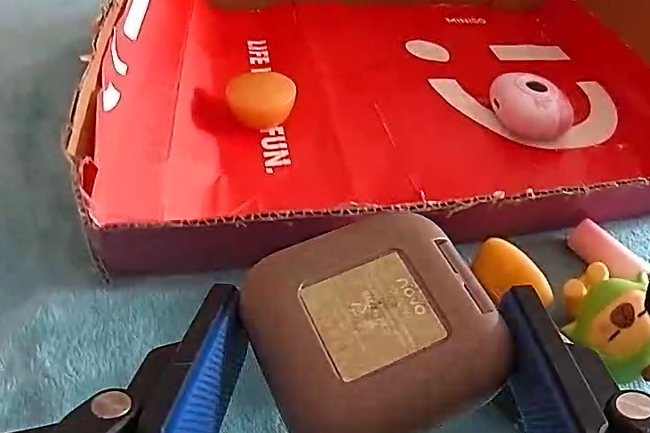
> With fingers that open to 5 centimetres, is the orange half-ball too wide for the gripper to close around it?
No.
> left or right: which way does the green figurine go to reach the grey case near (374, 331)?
Left.
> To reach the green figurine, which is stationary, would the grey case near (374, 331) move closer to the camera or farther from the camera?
Farther.
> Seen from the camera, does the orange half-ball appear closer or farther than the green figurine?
Farther.
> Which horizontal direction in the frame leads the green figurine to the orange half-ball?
Left.
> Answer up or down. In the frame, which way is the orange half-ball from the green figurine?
Up.
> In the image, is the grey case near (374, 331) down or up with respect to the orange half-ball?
Down.
